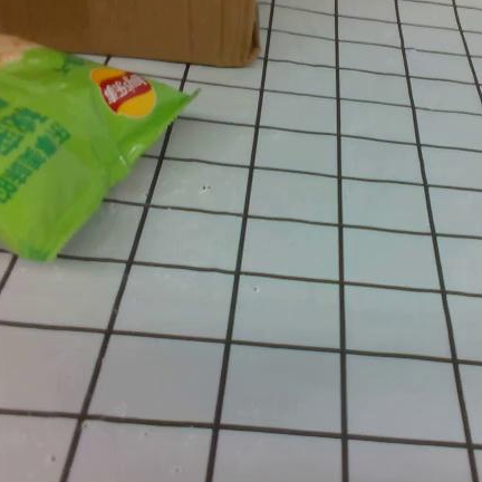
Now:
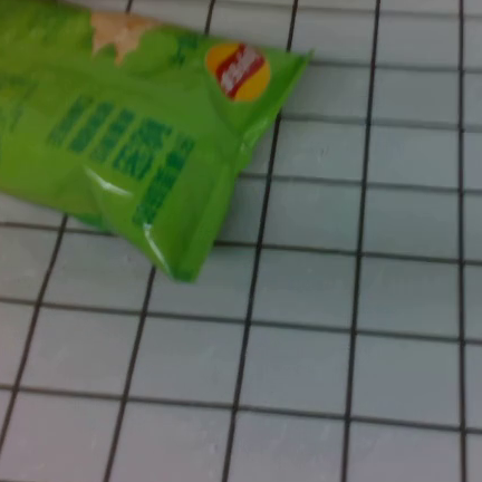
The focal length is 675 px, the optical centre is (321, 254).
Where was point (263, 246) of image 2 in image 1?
[135, 262]
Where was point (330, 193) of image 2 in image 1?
[210, 220]
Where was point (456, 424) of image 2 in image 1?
[337, 432]
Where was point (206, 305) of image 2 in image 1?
[63, 312]
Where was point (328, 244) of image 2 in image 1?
[205, 263]
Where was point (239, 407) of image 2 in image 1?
[87, 416]
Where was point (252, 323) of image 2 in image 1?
[114, 332]
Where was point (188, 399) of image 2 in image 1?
[27, 406]
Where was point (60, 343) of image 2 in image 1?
out of view
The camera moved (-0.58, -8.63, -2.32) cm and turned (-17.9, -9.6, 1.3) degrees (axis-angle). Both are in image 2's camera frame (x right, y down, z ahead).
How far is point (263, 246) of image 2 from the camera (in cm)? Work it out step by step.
Match in image 1: (135, 262)
Lens distortion: small
With the camera's turn undone = (135, 262) rotated by (17.9, 9.6, -1.3) degrees = (245, 51)
Disparity in y = 51 - 246 = -195 px
Pixels from centre = 51 - 254 = -203 px
Depth = (focal length * move down - pixels from centre * move ahead) / disparity = (675 * (-8.63) - (-203) * (-2.32)) / (-195) = (-5825.25 - 470.96) / (-195) = -6296.21 / (-195) = 32.3 cm
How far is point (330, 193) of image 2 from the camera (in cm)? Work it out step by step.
Match in image 1: (210, 220)
Lens distortion: small
With the camera's turn undone = (210, 220) rotated by (17.9, 9.6, -1.3) degrees = (318, 1)
Disparity in y = 1 - 193 = -192 px
Pixels from centre = 1 - 254 = -253 px
Depth = (focal length * move down - pixels from centre * move ahead) / disparity = (675 * (-8.63) - (-253) * (-2.32)) / (-192) = (-5825.25 - 586.96) / (-192) = -6412.21 / (-192) = 33.4 cm
